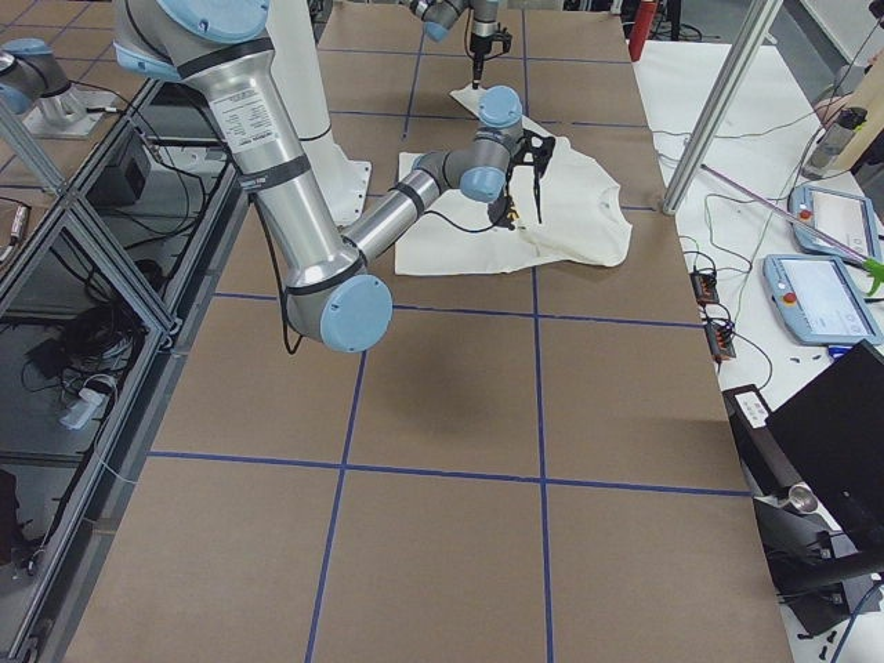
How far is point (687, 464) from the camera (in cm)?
102.8
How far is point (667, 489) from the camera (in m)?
1.00
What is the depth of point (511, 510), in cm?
97.5
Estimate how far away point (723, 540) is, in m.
0.94
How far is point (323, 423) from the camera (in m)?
1.07
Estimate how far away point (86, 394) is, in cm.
184.8
